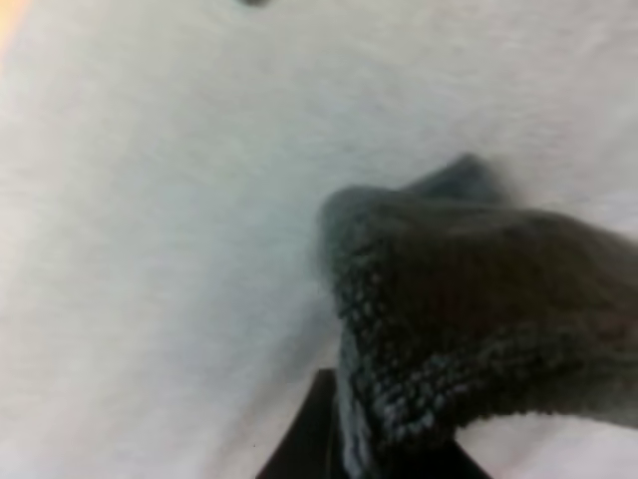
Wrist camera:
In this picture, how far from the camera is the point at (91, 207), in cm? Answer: 44.6 cm
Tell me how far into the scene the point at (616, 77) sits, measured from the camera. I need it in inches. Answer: 12.5 in
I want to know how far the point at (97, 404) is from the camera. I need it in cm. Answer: 43.4 cm
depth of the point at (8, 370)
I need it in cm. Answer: 46.6 cm
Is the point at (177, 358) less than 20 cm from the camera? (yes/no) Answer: no
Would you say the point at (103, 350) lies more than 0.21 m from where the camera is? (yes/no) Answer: yes
